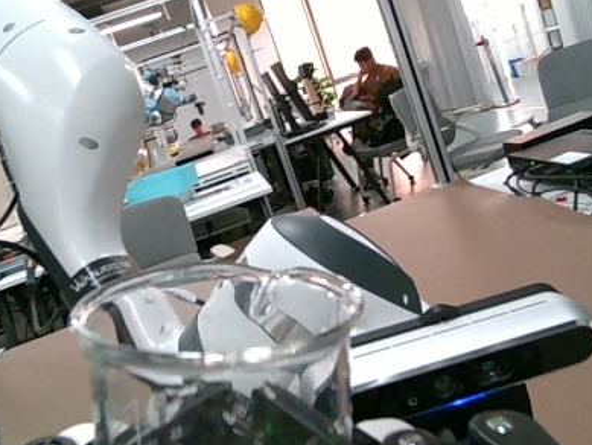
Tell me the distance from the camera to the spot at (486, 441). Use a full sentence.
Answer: In camera coordinates, the spot at (486, 441) has a depth of 103 millimetres.
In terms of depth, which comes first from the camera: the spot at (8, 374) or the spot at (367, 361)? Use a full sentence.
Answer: From the camera's viewpoint, the closer of the spot at (8, 374) and the spot at (367, 361) is the spot at (367, 361).
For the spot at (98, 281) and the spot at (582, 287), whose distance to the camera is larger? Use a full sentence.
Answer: Of the two, the spot at (98, 281) and the spot at (582, 287), the farther is the spot at (582, 287).
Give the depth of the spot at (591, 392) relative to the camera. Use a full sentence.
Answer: Measured from the camera, the spot at (591, 392) is 560 millimetres away.
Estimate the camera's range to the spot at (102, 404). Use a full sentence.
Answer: The spot at (102, 404) is at a depth of 103 millimetres.
